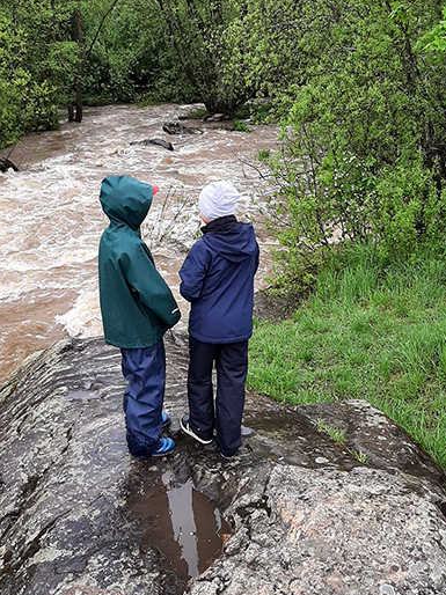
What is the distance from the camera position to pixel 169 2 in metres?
21.0

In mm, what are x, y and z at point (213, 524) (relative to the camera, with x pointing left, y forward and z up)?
(51, 3024, -1124)

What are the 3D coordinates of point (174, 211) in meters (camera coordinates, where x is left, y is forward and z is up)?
(1.01, 11.74, 1.80)

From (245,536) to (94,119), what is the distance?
22728 mm

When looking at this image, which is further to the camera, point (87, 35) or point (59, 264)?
point (87, 35)

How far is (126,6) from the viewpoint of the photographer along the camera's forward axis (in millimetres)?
22685

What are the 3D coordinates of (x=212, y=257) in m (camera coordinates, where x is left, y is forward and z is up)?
(0.06, 3.27, 0.23)

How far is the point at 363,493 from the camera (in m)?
3.03

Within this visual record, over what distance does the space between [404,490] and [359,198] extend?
162 inches

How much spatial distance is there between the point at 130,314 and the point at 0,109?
538 inches

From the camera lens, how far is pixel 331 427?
3.88 metres

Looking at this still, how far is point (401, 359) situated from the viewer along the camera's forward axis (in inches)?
185

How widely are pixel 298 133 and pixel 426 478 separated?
4.32 meters

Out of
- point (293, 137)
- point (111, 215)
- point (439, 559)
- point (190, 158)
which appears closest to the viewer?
point (439, 559)

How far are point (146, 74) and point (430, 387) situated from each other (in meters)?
26.9

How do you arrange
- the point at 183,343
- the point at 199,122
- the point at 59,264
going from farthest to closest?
1. the point at 199,122
2. the point at 59,264
3. the point at 183,343

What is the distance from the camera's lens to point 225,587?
264cm

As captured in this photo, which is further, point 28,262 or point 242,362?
point 28,262

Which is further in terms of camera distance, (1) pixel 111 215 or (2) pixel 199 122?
(2) pixel 199 122

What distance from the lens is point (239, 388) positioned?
3.46 m

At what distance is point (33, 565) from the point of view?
284 centimetres

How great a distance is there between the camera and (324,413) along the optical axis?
4110mm

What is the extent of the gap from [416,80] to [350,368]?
3.78 m
